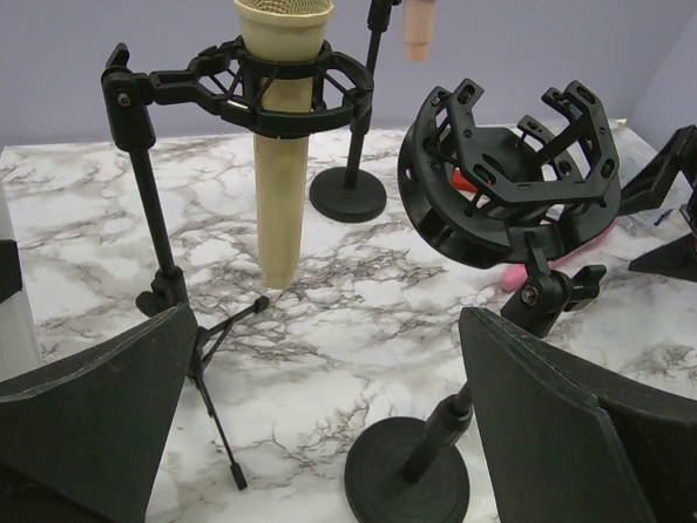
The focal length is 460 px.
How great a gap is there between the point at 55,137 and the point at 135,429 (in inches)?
27.91

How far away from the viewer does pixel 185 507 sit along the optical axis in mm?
368

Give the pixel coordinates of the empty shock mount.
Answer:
(505, 175)

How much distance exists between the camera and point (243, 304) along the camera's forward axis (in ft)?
1.677

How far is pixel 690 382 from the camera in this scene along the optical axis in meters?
0.514

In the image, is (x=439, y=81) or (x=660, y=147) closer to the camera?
(x=439, y=81)

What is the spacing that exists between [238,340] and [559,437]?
42.8 centimetres

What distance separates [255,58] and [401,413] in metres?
0.345

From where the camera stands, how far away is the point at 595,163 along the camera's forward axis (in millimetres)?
210

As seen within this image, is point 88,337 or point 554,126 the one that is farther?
point 554,126

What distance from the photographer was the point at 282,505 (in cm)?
37.8

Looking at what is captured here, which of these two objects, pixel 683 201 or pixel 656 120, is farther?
pixel 656 120

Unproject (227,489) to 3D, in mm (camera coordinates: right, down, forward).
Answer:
(-101, 190, 381)

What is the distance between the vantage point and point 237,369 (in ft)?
1.497

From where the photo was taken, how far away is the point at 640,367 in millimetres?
521

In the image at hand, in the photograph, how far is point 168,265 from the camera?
31.7cm

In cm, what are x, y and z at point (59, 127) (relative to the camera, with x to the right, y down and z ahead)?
(-41.7, -19.4, 65.6)

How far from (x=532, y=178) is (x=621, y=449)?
213 millimetres
